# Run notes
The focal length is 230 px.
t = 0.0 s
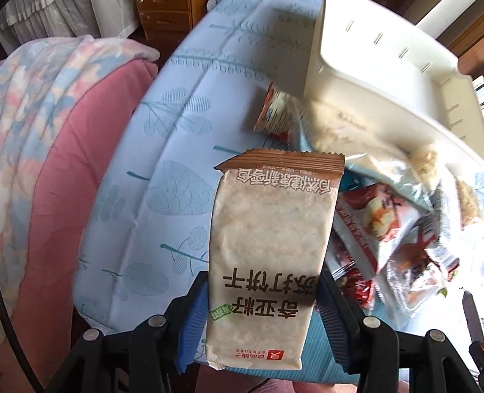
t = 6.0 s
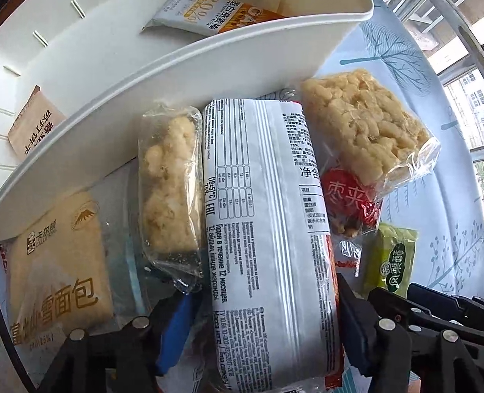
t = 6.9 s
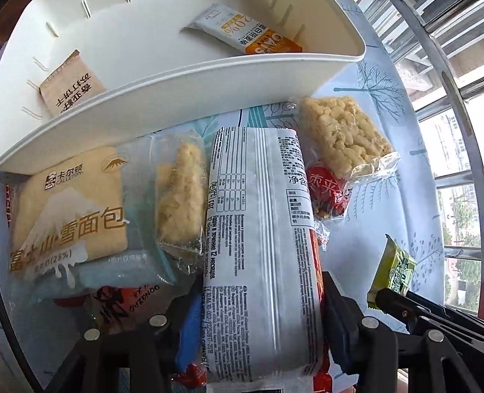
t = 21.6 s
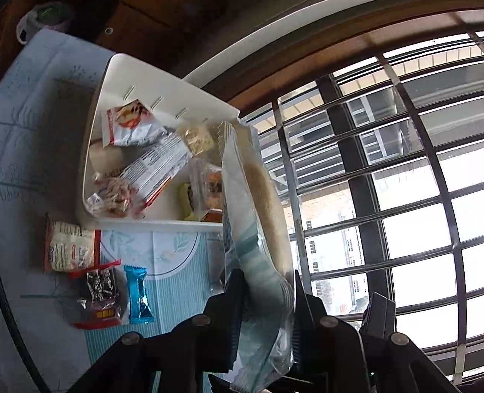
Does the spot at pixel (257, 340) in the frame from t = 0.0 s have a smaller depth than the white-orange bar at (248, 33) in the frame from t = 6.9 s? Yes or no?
yes
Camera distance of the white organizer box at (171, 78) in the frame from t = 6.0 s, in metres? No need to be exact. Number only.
0.09
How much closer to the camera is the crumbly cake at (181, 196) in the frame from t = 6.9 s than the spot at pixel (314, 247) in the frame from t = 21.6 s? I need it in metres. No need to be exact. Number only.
0.47
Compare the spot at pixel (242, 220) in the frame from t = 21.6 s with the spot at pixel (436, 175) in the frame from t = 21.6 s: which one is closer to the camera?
spot at pixel (242, 220) in the frame from t = 21.6 s
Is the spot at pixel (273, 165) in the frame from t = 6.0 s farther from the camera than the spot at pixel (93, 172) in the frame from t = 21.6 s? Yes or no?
no
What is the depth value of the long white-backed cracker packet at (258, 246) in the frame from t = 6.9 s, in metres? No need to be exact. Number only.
0.11
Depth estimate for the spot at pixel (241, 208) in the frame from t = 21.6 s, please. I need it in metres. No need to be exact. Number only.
0.12
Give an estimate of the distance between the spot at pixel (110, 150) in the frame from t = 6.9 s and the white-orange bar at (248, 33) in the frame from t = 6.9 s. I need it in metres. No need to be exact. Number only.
0.17
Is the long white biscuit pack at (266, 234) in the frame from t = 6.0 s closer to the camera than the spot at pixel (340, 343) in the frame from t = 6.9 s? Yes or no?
no
